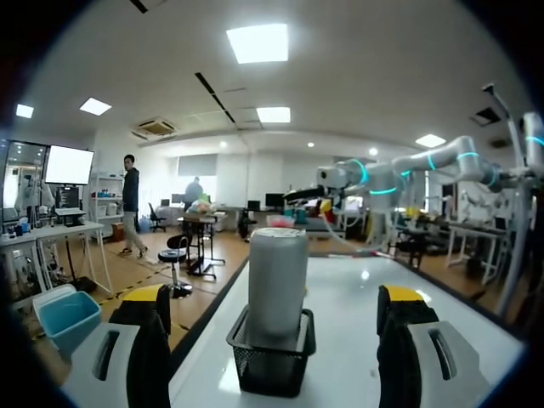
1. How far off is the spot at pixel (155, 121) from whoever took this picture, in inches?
About 110.1 in.
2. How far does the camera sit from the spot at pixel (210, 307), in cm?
32.0 cm.
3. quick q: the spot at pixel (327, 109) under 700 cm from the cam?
Yes.
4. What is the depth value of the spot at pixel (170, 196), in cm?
510.1 cm from the camera.
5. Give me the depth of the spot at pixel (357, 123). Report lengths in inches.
Depth: 120.5 in.
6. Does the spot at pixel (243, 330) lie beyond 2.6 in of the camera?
Yes.
